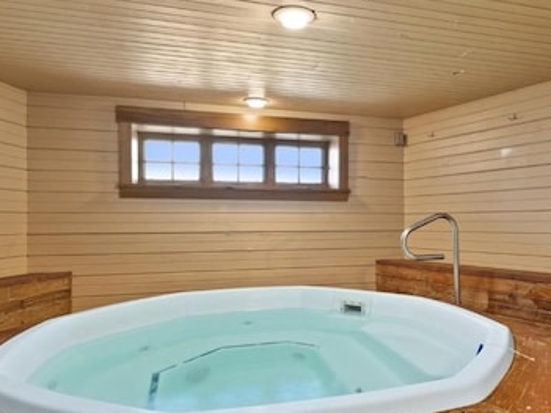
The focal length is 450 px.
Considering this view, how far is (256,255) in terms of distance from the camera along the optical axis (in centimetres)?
384

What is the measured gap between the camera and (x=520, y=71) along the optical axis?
272cm

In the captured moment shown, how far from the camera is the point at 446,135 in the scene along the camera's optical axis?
3.66 m

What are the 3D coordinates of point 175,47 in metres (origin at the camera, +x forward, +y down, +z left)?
(2.60, -0.88, 0.54)

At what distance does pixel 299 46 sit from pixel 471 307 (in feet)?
6.80

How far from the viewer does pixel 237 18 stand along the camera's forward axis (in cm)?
217

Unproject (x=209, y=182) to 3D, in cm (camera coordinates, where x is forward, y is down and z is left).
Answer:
(386, -19, 53)

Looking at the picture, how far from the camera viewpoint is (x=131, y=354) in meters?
2.58

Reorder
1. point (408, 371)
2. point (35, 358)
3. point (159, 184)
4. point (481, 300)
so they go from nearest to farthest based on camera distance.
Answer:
point (35, 358) < point (408, 371) < point (481, 300) < point (159, 184)

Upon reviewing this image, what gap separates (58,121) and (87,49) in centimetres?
113

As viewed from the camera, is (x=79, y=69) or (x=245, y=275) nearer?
(x=79, y=69)

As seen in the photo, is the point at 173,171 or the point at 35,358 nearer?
the point at 35,358

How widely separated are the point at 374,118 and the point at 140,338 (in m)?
2.64

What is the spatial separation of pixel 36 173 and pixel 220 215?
4.48 ft

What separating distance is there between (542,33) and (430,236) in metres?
2.01

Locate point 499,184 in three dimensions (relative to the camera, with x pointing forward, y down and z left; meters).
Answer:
(3.21, -0.17, -1.71)

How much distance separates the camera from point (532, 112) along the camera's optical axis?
298cm

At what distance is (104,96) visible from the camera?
365cm

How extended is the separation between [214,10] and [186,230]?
2034mm

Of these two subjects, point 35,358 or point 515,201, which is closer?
point 35,358

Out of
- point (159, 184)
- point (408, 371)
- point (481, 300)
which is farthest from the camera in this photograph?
point (159, 184)

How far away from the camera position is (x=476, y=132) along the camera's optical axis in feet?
11.1

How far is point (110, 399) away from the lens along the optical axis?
2121 millimetres
